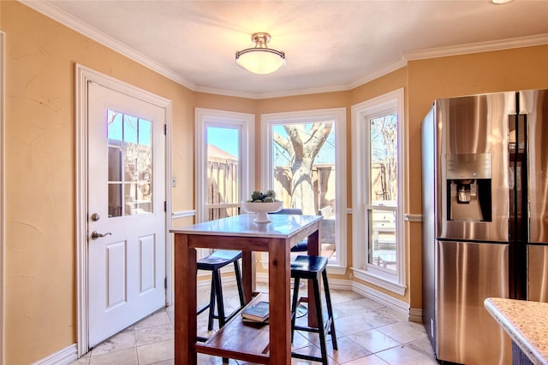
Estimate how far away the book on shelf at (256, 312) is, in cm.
201.0
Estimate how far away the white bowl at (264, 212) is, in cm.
200.0
